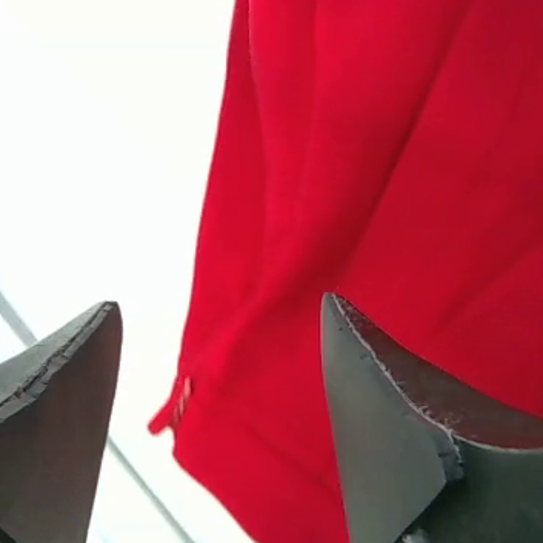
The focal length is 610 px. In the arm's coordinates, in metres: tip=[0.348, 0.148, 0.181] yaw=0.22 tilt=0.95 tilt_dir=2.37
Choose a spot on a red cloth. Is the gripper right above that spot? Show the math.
Red cloth: at (476, 126)
Spot straight below the gripper: (425, 245)
Offset right in the image ≈ 0.021 m
Offset up in the image ≈ 0.049 m
Image right, in the arm's axes = (cos(yaw), sin(yaw)) = (cos(0.22), sin(0.22)) = (0.976, 0.218)
Image up, in the arm's axes = (-sin(yaw), cos(yaw)) = (-0.218, 0.976)
Move = offset right · image right + offset up · image up = 0.021 · (0.976, 0.218) + 0.049 · (-0.218, 0.976) = (0.010, 0.052) m
New position = tip + move = (0.348, 0.148) + (0.010, 0.052) = (0.358, 0.200) m
Length of the move = √(0.010² + 0.052²) = 0.053 m
Lined up (within 0.02 m)? 0.053 ≥ 0.02, so no
